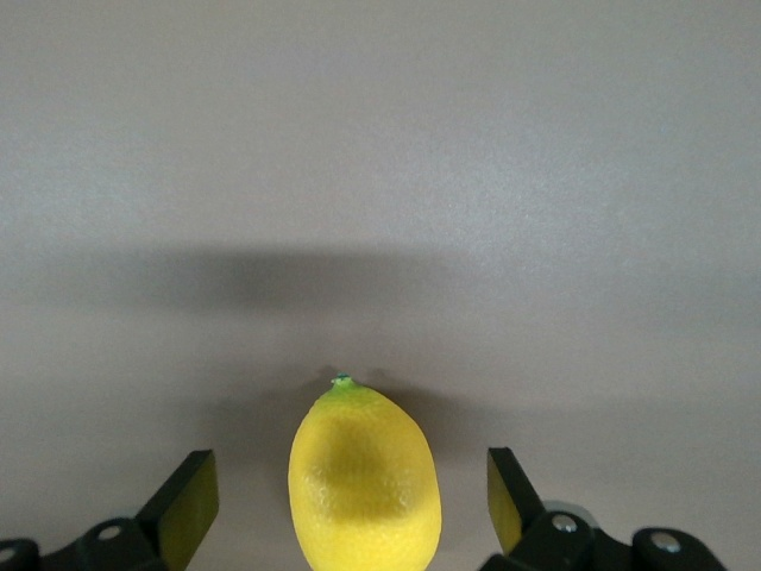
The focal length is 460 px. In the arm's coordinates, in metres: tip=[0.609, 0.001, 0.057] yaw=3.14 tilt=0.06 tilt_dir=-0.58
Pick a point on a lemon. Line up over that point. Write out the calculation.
Lemon: pixel (363, 487)
Where the gripper would land: (356, 440)
Error right in the image ≈ 0.003 m
Error up in the image ≈ -0.014 m
Image right, in the arm's axes = (cos(yaw), sin(yaw)) = (cos(3.14), sin(3.14)) = (-1.000, 0.002)
Image up, in the arm's axes = (-sin(yaw), cos(yaw)) = (-0.002, -1.000)
Move = error right * image right + error up * image up = 0.003 * (-1.000, 0.002) + (-0.014) * (-0.002, -1.000) = (-0.003, 0.014) m
New position = tip + move = (0.609, 0.001) + (-0.003, 0.014) = (0.606, 0.015) m
Distance to move = sqrt((-0.003)^2 + 0.014^2) = 0.014 m
Lined up already (within 0.02 m)? 0.014 < 0.02, so yes
